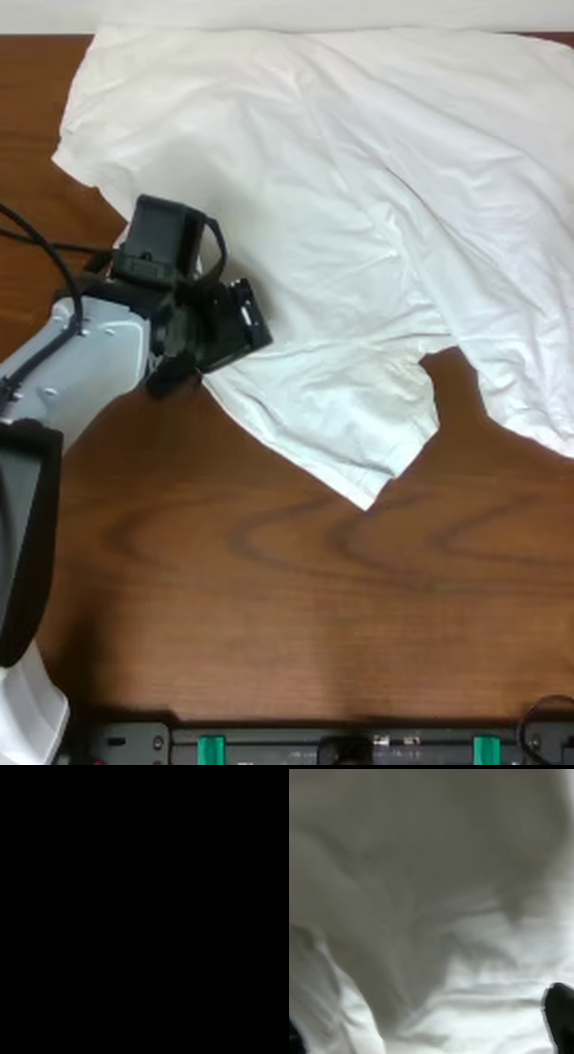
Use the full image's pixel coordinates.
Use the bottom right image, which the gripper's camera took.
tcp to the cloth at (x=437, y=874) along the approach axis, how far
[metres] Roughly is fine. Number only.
0.02
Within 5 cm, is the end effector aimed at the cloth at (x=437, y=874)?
yes
